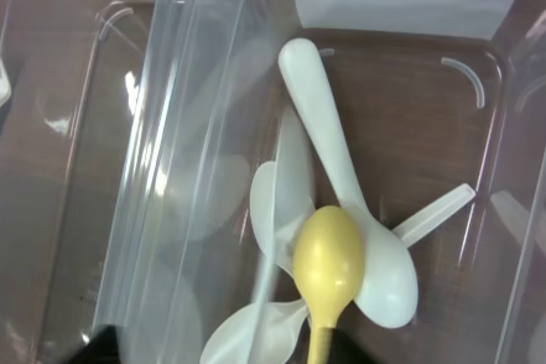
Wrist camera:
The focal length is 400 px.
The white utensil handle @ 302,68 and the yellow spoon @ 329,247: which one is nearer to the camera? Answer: The yellow spoon is in front.
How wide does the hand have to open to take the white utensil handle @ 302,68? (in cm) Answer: Something like 1.7 centimetres.
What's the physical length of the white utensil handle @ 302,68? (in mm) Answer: 94 millimetres or so.
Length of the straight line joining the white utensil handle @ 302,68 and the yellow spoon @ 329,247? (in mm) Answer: About 99 millimetres apart.
